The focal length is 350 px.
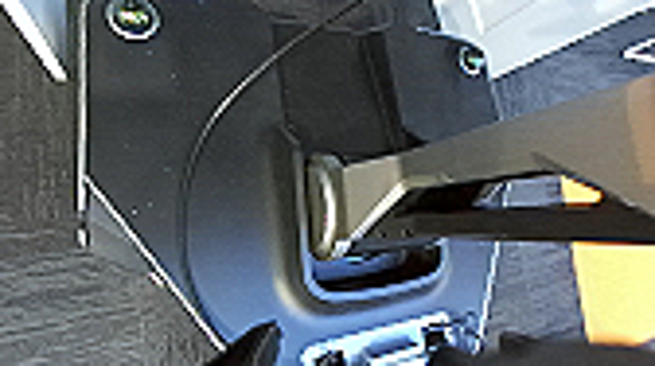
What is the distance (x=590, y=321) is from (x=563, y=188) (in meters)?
0.48

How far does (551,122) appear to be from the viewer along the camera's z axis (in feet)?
0.61

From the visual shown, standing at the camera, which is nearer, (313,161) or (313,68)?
(313,161)

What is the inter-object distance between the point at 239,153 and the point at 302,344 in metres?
0.25

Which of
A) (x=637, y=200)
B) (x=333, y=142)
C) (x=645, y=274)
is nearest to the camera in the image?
(x=637, y=200)

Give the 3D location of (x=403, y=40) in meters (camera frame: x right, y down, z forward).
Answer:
(0.140, -0.264, 0.607)

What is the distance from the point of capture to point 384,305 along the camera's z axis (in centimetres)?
47.1

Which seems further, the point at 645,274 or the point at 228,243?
the point at 645,274

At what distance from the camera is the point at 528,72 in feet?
3.85

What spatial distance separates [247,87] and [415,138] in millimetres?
272

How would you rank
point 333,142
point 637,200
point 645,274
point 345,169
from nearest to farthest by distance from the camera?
point 637,200, point 345,169, point 333,142, point 645,274

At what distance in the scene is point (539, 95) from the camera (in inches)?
46.85

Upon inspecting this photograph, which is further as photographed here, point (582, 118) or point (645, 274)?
point (645, 274)

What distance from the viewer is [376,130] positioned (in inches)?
22.51

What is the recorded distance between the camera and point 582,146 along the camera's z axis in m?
0.17

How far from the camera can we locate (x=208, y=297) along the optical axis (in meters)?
0.39

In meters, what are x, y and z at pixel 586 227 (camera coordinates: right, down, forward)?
(0.141, 0.019, 0.186)

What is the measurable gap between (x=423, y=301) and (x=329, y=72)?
0.39 meters

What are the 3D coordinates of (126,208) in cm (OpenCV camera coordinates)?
(-21.3, 1.7, 37.8)

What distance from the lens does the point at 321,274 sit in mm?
489

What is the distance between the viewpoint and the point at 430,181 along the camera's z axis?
0.901 ft

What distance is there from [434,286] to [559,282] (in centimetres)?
94.3

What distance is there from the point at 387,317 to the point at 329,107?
12.67 inches
